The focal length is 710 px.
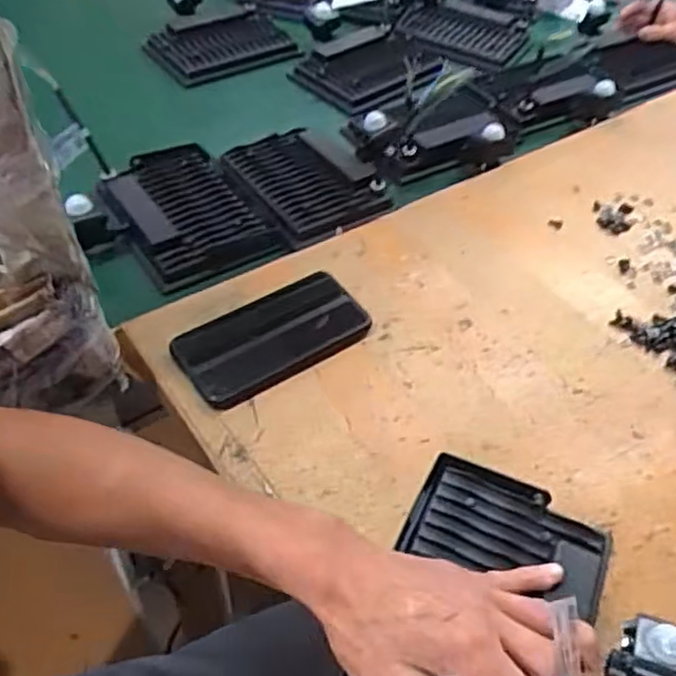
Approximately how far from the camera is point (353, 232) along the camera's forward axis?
714 mm

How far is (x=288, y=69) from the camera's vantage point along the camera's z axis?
3.402 ft

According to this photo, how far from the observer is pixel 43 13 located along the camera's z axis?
142.4 cm

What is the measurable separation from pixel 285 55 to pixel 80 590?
94.5cm

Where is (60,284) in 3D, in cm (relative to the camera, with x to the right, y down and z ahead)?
(-19.2, -3.7, 49.1)

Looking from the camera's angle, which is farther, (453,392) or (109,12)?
(109,12)

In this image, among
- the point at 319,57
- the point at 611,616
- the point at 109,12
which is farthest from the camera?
the point at 109,12

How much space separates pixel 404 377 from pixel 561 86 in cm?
56.9

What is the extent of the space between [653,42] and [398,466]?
0.903m

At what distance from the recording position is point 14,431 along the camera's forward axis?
1.392 ft

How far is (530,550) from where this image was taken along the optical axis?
18.33 inches

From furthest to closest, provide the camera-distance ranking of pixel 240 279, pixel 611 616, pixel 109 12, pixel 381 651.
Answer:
pixel 109 12 > pixel 240 279 > pixel 611 616 > pixel 381 651

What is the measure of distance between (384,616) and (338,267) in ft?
1.203

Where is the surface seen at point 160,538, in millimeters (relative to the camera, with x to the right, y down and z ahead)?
(-102, 115, 407)

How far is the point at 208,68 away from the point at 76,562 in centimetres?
84.6

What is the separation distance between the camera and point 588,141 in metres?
0.866

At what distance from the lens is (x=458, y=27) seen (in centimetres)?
111.1

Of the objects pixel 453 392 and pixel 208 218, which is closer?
pixel 453 392

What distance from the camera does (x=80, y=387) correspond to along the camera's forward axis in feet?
1.785

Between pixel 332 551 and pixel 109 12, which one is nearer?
pixel 332 551

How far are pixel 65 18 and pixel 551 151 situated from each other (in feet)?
3.503

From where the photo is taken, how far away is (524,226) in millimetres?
737

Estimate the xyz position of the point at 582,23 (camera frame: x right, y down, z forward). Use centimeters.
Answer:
(36.9, -47.4, 107.1)
